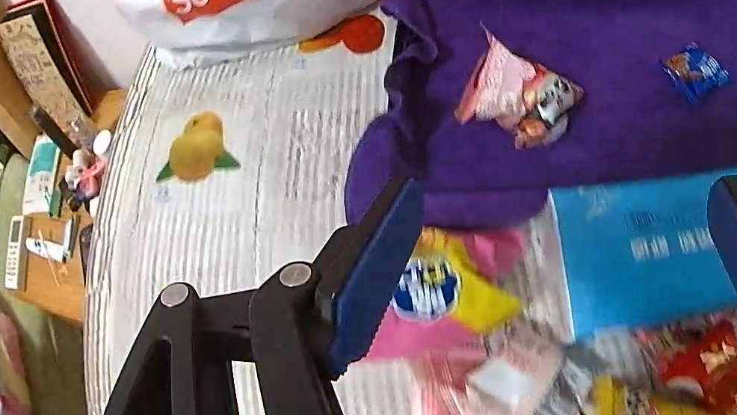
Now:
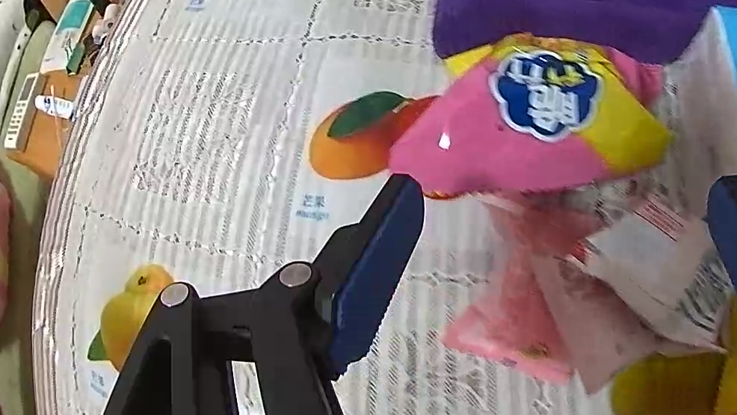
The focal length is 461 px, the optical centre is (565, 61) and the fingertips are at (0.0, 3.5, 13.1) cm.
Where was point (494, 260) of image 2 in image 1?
[414, 388]
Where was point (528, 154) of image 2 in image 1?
[417, 335]
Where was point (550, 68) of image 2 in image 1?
[423, 270]
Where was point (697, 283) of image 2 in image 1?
[551, 396]
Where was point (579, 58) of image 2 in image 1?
[442, 260]
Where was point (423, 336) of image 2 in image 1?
out of view
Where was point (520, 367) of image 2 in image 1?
out of view
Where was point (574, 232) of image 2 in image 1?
[460, 372]
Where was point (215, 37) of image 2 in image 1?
[186, 226]
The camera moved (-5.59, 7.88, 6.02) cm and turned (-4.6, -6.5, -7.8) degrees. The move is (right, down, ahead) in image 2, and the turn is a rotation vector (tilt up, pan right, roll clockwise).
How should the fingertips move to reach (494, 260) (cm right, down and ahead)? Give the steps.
In image 1: (414, 388)
Lens distortion: too large to triangulate
Depth by eye ≈ 17.6 cm
Right of the camera ≈ -2.9 cm
Down from the camera ≈ 8.2 cm
From the fingertips = (right, down, depth) - fingertips = (-2.9, 8.2, 17.6) - (0.0, 3.5, 13.1) = (-2.9, 4.7, 4.5) cm
Is that point where the fingertips would close? no
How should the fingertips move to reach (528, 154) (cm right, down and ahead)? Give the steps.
In image 1: (417, 335)
Lens distortion: too large to triangulate
Depth by eye ≈ 15.2 cm
Right of the camera = (x - centre x) × depth / focal length = (528 - 565) × 15.2 / 461 = -1.2 cm
Down from the camera = (y - centre y) × depth / focal length = (154 - 61) × 15.2 / 461 = 3.1 cm
From the fingertips = (right, down, depth) - fingertips = (-1.2, 3.1, 15.2) - (0.0, 3.5, 13.1) = (-1.2, -0.4, 2.1) cm
Is that point where the fingertips would close? no
